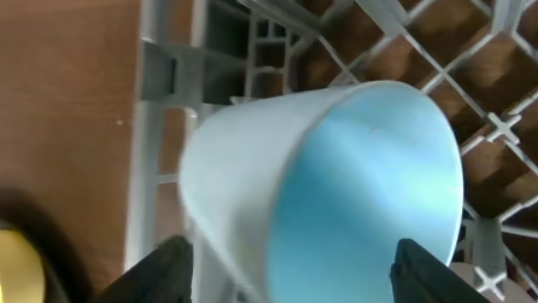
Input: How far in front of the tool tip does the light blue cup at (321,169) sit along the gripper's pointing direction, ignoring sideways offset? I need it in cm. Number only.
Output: 5.2
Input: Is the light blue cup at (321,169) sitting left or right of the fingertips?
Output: right
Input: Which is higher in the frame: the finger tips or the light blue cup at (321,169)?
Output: the light blue cup at (321,169)
